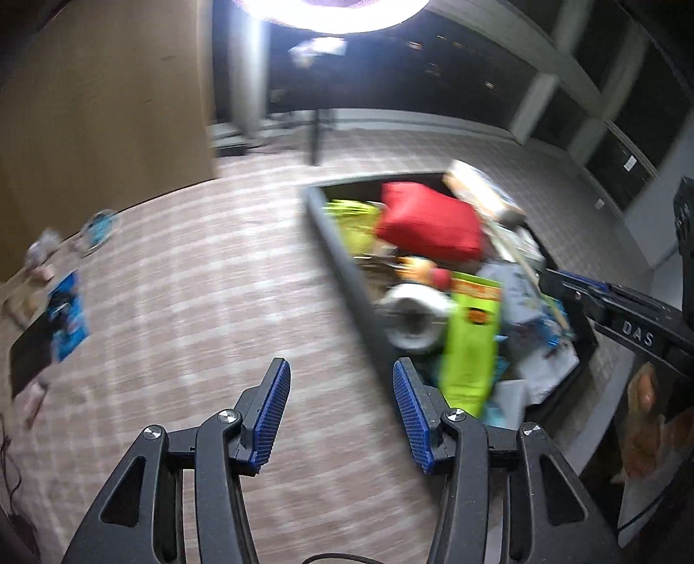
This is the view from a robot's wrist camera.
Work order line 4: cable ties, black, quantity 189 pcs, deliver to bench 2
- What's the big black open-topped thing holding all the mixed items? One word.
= Bin
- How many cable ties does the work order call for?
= 189 pcs
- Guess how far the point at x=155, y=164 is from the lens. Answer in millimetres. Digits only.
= 282
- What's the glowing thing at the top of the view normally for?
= Lighting the work area
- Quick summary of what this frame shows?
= A two-jaw gripper with blue pads is over a light checked tabletop, next to a dark bin full of mixed items, with a bright lamp at the top.
